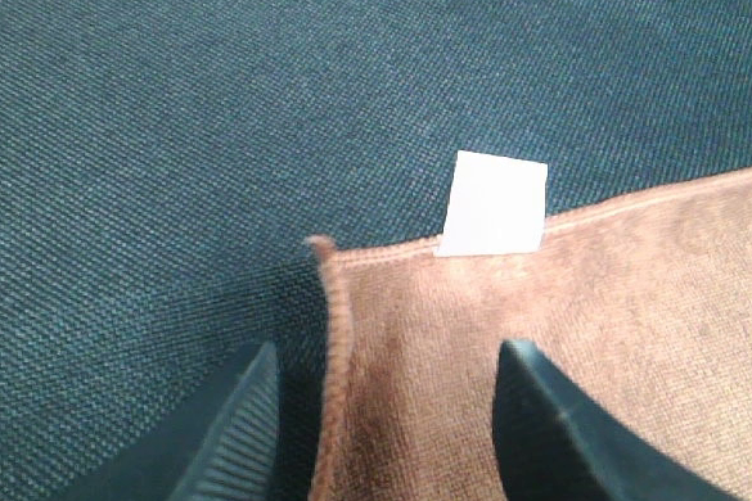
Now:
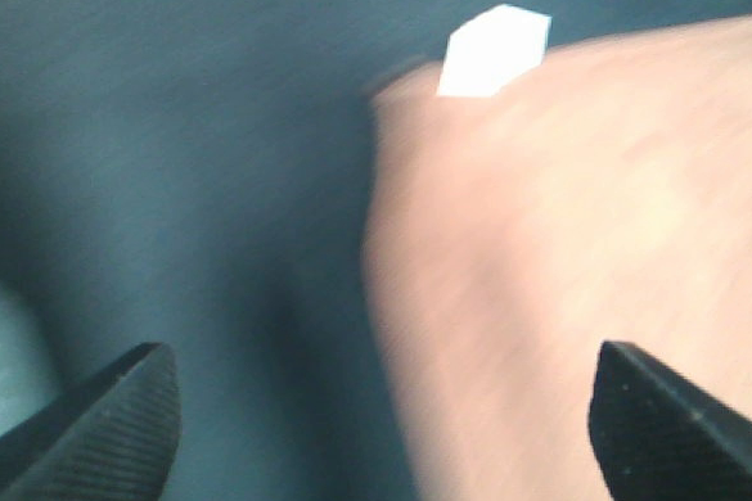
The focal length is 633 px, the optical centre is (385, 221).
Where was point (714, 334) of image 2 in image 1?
out of view
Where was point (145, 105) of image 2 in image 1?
out of view
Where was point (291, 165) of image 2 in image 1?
out of view
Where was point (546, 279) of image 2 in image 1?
out of view
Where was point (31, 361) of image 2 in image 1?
out of view
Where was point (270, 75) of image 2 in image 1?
out of view
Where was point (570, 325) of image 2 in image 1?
out of view
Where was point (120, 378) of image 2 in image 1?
on the gripper
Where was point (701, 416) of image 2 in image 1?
on the gripper
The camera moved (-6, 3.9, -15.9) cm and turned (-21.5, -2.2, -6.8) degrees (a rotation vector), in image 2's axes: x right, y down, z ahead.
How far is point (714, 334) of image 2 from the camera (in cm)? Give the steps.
In image 1: out of view, so can't triangulate
Estimated depth ≈ 32.0 cm
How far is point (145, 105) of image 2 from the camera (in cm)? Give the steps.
In image 1: out of view, so can't triangulate
Estimated depth ≈ 29.7 cm
